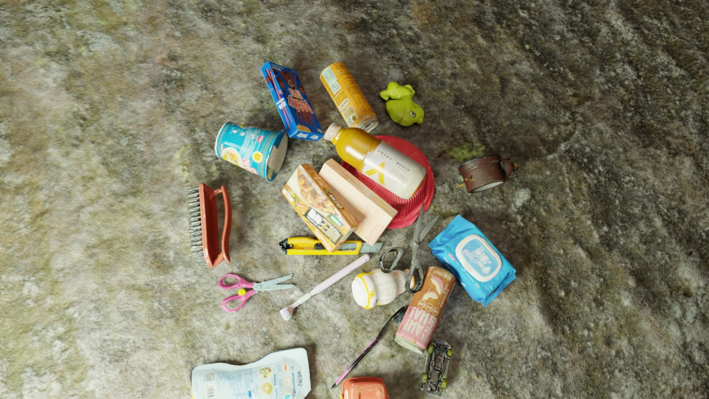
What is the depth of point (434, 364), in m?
0.857
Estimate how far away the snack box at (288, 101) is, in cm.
97.9
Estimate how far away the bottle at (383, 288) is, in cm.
89.5
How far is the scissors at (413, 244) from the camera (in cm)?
90.3
